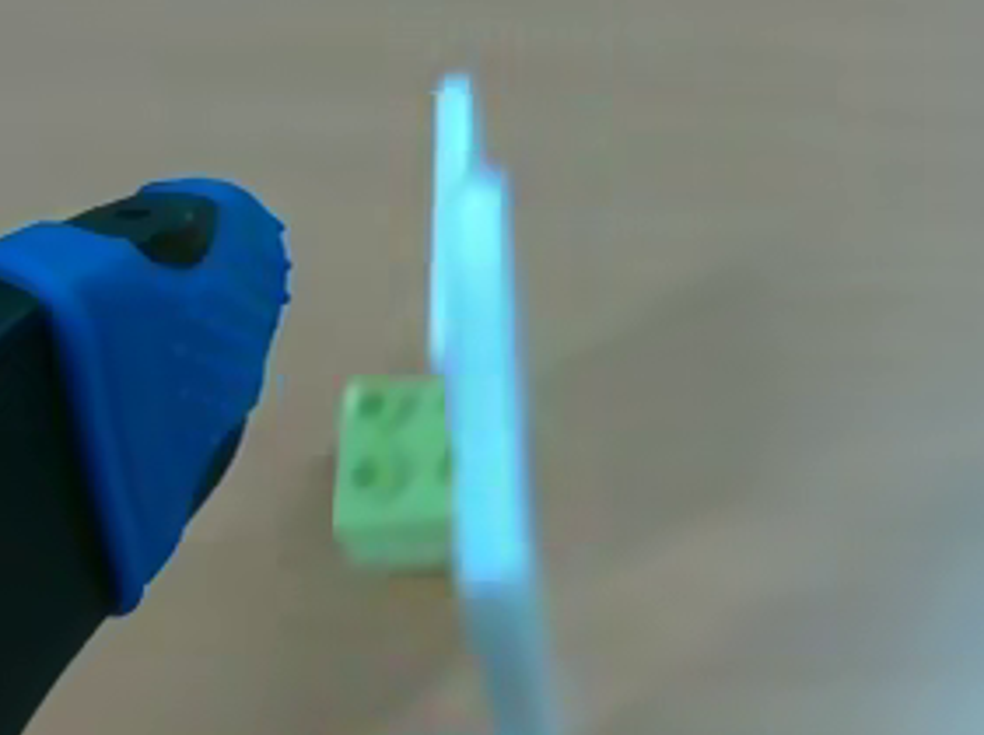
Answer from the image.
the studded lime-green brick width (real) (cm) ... 2.2
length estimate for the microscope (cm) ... Microscope not visible.
